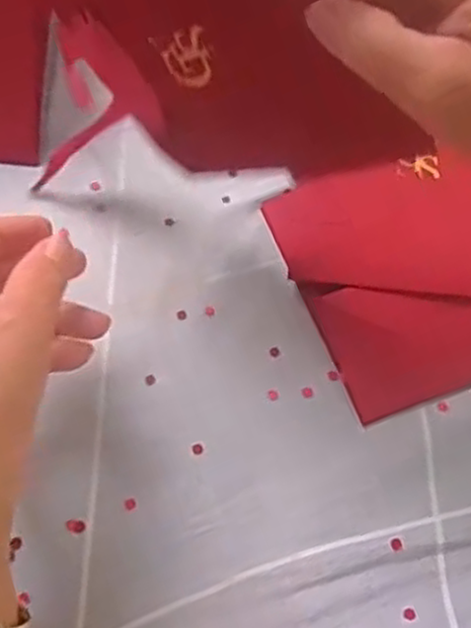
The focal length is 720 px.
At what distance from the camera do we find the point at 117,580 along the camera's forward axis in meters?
0.329

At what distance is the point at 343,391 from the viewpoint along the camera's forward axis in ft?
1.203

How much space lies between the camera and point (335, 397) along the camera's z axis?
1.202 ft

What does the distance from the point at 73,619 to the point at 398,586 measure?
0.462 ft

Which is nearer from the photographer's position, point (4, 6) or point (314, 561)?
point (314, 561)

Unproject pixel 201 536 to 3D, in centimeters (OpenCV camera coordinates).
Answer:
(-1.4, 10.0, 34.0)

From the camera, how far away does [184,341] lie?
380 millimetres

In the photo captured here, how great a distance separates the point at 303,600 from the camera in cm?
32.4

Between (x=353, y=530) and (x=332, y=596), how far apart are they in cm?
3.3

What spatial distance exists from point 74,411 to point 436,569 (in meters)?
0.184

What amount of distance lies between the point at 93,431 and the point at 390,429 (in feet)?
0.475

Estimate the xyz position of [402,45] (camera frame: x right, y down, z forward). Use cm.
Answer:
(5.6, -9.0, 23.3)

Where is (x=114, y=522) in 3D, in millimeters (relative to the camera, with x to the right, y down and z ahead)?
(-53, 93, 339)

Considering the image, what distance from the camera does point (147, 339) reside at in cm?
37.9

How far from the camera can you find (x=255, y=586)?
325 mm

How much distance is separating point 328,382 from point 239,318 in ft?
0.189

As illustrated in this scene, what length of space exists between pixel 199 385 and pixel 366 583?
12.2 centimetres

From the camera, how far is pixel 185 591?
1.080ft

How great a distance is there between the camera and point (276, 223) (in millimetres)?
406
